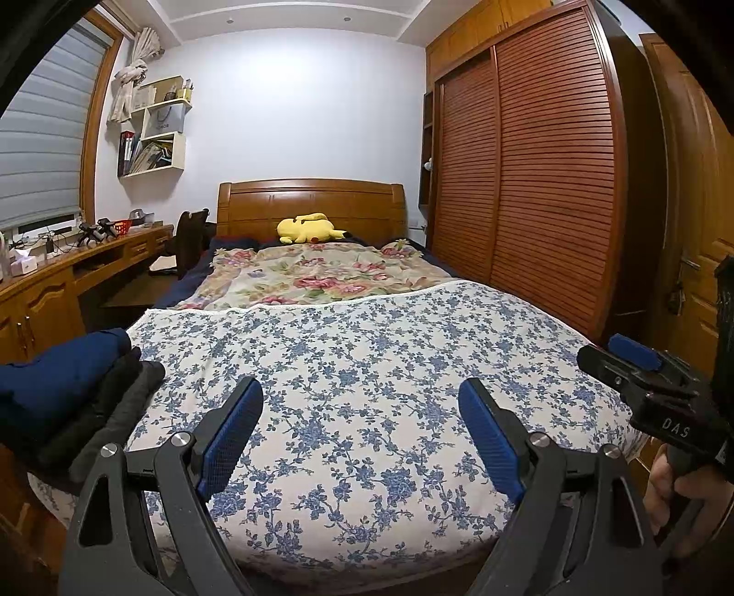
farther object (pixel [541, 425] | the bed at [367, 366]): bed at [367, 366]
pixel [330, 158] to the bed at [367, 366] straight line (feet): 6.0
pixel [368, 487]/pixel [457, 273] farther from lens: pixel [457, 273]
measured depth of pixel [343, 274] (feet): 4.5
